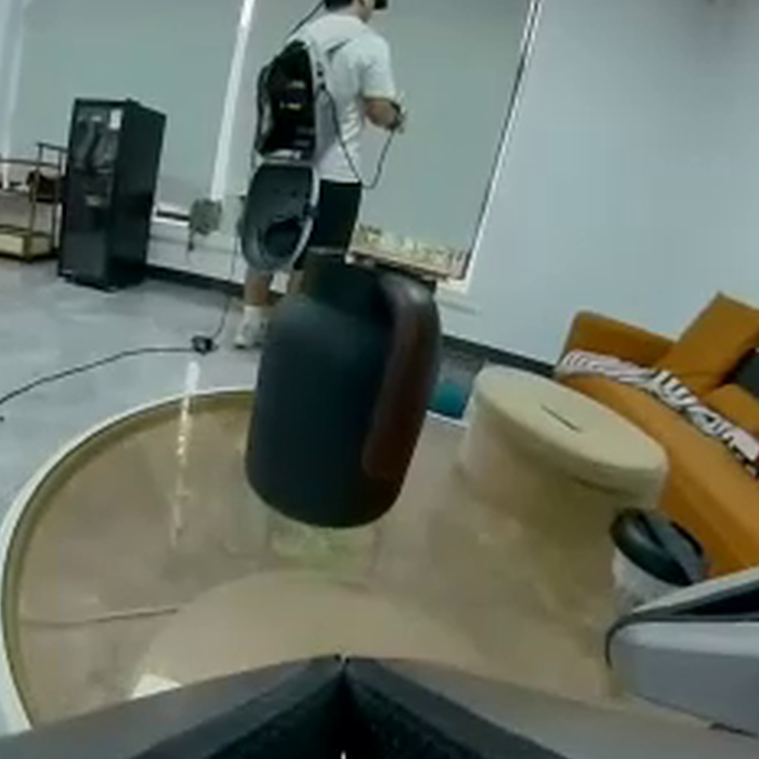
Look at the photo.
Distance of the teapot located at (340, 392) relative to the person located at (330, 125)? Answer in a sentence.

From the person located at (330, 125) to the teapot located at (340, 392) it is 180.5 centimeters.

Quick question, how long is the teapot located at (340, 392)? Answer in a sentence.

The maximum extent of the teapot located at (340, 392) is roughly 18.5 centimeters.

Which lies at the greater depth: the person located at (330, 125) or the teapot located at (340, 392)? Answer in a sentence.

As for the person located at (330, 125) and the teapot located at (340, 392), the farther away is the person.

